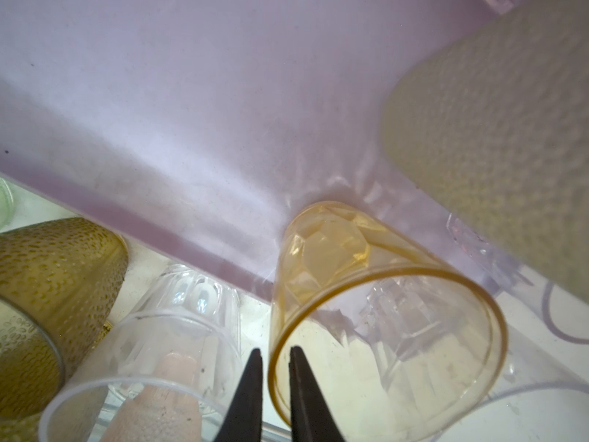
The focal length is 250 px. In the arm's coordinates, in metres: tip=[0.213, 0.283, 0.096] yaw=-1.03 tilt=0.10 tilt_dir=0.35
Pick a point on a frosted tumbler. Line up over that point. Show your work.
Frosted tumbler: at (27, 287)
Going straight down, the gripper lands at: (270, 361)
Error right in the image ≈ -0.093 m
Error up in the image ≈ 0.024 m
Image right, in the arm's axes = (cos(yaw), sin(yaw)) = (cos(-1.03), sin(-1.03)) = (0.515, -0.857)
Image up, in the arm's axes = (-sin(yaw), cos(yaw)) = (0.857, 0.515)
Move = error right × image right + error up × image up = -0.093 × (0.515, -0.857) + 0.024 × (0.857, 0.515) = (-0.027, 0.092) m
New position = tip + move = (0.213, 0.283) + (-0.027, 0.092) = (0.186, 0.375) m
Length of the move = √((-0.027)² + 0.092²) = 0.096 m
Lined up before moving (within 0.02 m)? 0.096 ≥ 0.02, so no
